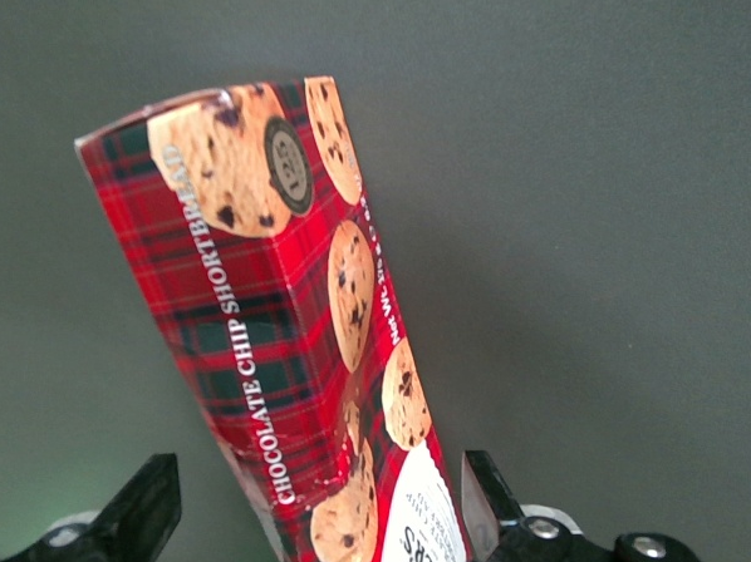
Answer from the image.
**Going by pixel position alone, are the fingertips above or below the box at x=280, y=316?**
Below.

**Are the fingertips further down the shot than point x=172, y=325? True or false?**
True.

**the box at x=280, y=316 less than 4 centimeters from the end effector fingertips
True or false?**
False.

